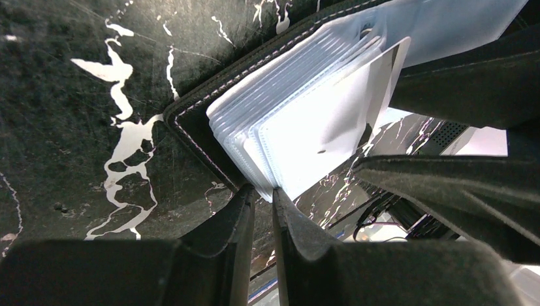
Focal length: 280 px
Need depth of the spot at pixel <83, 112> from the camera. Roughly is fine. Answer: 7 centimetres
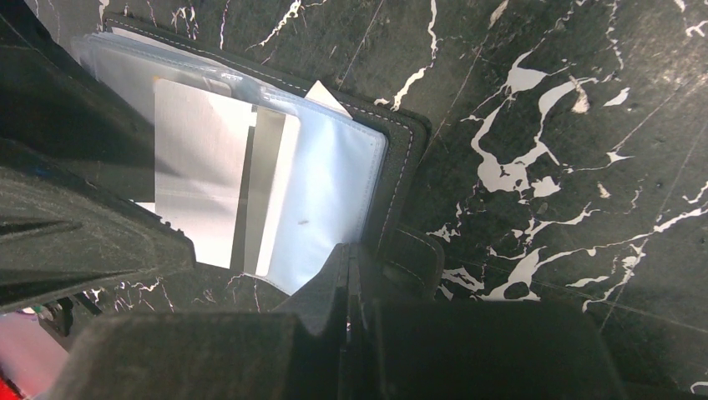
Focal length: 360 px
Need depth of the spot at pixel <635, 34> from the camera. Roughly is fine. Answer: 9 centimetres
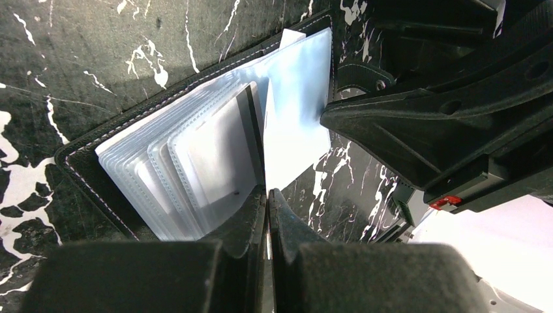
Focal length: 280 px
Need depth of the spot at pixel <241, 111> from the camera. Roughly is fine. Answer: 13 centimetres
